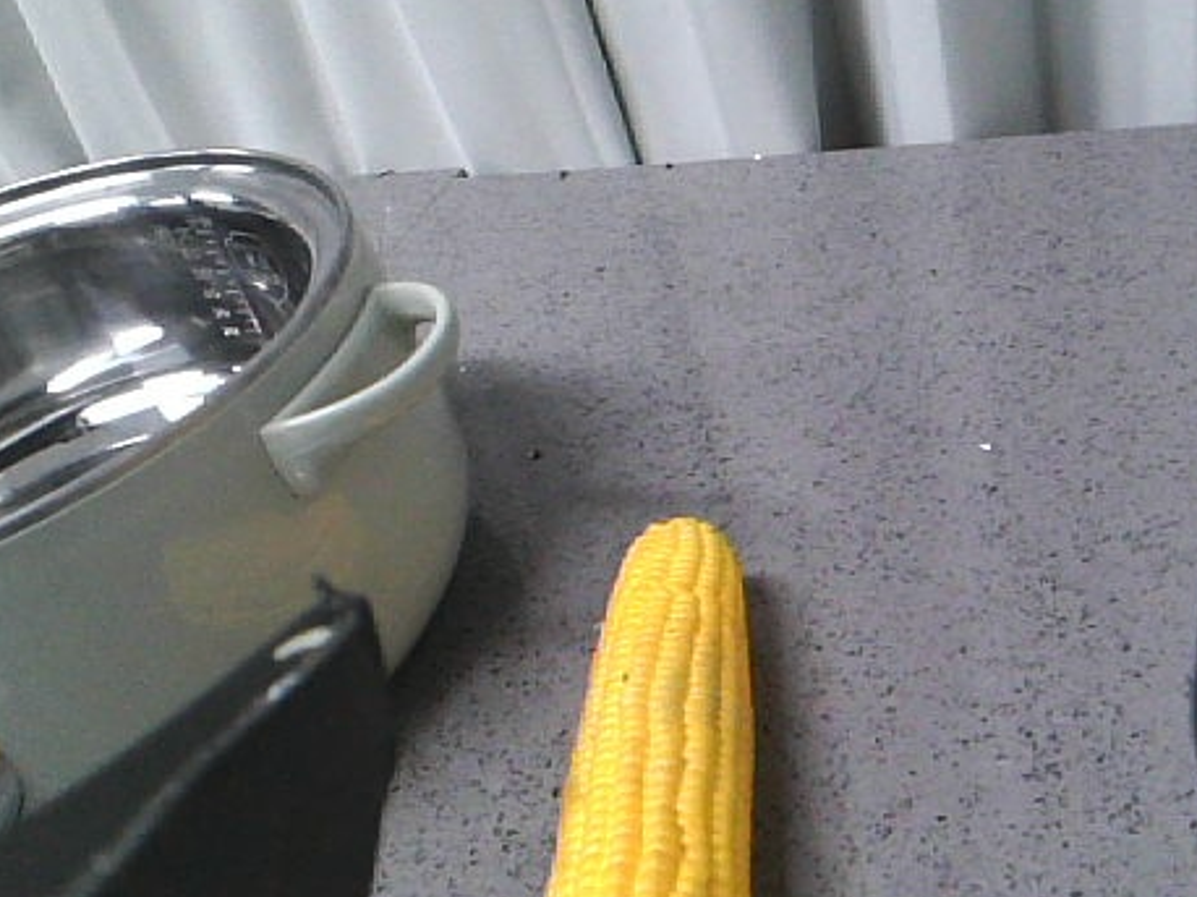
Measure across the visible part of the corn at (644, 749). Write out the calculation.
Actual size: about 4.6 cm
Edge pixels: (576, 748), (751, 752)
Size in the image = sqrt((751 - 576)^2 + (752 - 748)^2) = 175 px
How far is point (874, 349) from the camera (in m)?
0.537
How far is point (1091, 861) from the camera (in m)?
0.331
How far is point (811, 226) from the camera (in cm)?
63.2
